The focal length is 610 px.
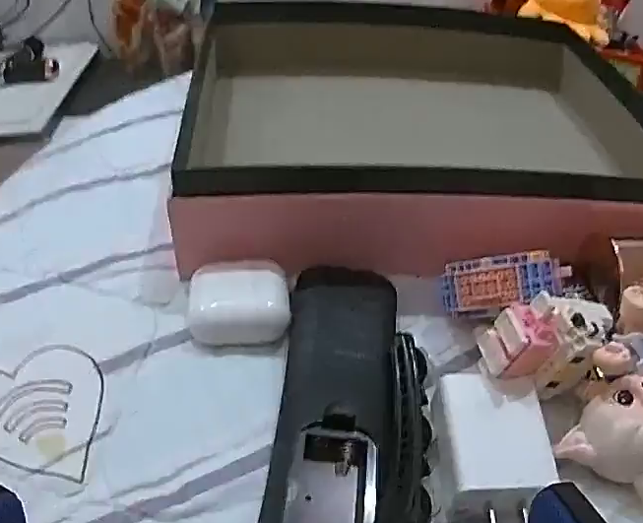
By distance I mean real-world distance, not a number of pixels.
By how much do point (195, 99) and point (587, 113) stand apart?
28.5 cm

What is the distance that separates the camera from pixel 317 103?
0.409m

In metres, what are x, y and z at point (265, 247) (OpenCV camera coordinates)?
(-0.025, -0.006, 0.272)

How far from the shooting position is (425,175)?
256 mm

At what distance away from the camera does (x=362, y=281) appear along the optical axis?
269 mm

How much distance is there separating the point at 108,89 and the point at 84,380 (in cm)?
102.0

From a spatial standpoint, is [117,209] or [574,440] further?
[117,209]

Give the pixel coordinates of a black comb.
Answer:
(410, 444)

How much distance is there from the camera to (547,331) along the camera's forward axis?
213 mm

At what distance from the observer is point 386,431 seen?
20.8cm

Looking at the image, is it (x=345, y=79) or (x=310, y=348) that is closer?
(x=310, y=348)

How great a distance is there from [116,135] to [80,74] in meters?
0.874

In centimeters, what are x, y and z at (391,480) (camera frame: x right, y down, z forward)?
(2.4, 7.2, 19.2)

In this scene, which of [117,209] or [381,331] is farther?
[117,209]

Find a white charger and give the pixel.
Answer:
(493, 454)

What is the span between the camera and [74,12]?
1.176m

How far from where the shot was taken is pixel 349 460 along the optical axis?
200 mm

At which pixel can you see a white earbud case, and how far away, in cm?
(239, 308), 24.4 cm

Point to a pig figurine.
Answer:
[631,429]

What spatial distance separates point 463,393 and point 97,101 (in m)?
1.041

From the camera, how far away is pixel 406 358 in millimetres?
234
